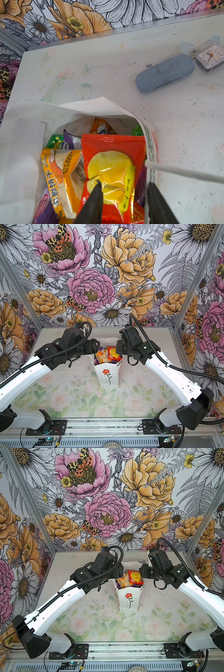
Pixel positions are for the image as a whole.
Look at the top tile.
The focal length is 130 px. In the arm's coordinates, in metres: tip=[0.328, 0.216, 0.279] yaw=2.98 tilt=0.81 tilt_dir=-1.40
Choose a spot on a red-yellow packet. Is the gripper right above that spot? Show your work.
Red-yellow packet: pixel (112, 165)
Spot straight below the gripper: (139, 179)
Error right in the picture ~ -0.026 m
Error up in the picture ~ 0.013 m
Picture right, in the arm's axes = (cos(yaw), sin(yaw)) = (cos(2.98), sin(2.98)) = (-0.987, 0.161)
Picture up, in the arm's axes = (-sin(yaw), cos(yaw)) = (-0.161, -0.987)
Move = error right * picture right + error up * picture up = -0.026 * (-0.987, 0.161) + 0.013 * (-0.161, -0.987) = (0.024, -0.017) m
New position = tip + move = (0.328, 0.216) + (0.024, -0.017) = (0.352, 0.199) m
Length of the move = sqrt(0.024**2 + (-0.017)**2) = 0.029 m
Lined up (within 0.02 m)? 0.029 >= 0.02, so no
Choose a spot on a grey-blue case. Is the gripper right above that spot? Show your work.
Grey-blue case: pixel (164, 74)
Spot straight below the gripper: (139, 179)
Error right in the picture ~ 0.037 m
Error up in the picture ~ 0.218 m
Picture right, in the arm's axes = (cos(yaw), sin(yaw)) = (cos(2.98), sin(2.98)) = (-0.987, 0.161)
Picture up, in the arm's axes = (-sin(yaw), cos(yaw)) = (-0.161, -0.987)
Move = error right * picture right + error up * picture up = 0.037 * (-0.987, 0.161) + 0.218 * (-0.161, -0.987) = (-0.072, -0.209) m
New position = tip + move = (0.328, 0.216) + (-0.072, -0.209) = (0.256, 0.007) m
Length of the move = sqrt((-0.072)**2 + (-0.209)**2) = 0.221 m
Lined up (within 0.02 m)? 0.221 >= 0.02, so no
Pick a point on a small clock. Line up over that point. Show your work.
Small clock: pixel (211, 56)
Spot straight below the gripper: (139, 179)
Error right in the picture ~ 0.154 m
Error up in the picture ~ 0.249 m
Picture right, in the arm's axes = (cos(yaw), sin(yaw)) = (cos(2.98), sin(2.98)) = (-0.987, 0.161)
Picture up, in the arm's axes = (-sin(yaw), cos(yaw)) = (-0.161, -0.987)
Move = error right * picture right + error up * picture up = 0.154 * (-0.987, 0.161) + 0.249 * (-0.161, -0.987) = (-0.192, -0.221) m
New position = tip + move = (0.328, 0.216) + (-0.192, -0.221) = (0.136, -0.005) m
Length of the move = sqrt((-0.192)**2 + (-0.221)**2) = 0.293 m
Lined up to begin with (within 0.02 m)? 0.293 >= 0.02, so no
